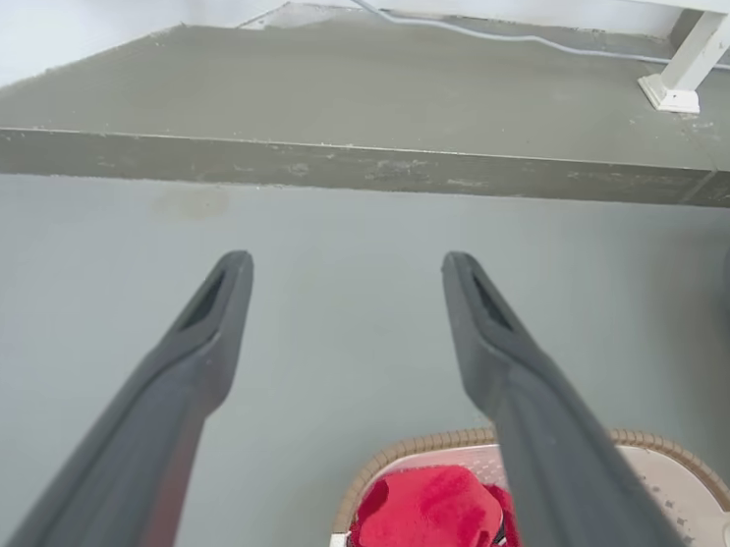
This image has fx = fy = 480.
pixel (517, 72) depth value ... 717 mm
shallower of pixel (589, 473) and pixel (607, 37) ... pixel (589, 473)
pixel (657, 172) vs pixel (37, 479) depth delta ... 243 mm
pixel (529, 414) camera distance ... 75 mm
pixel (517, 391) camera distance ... 78 mm
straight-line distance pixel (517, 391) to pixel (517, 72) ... 745 mm
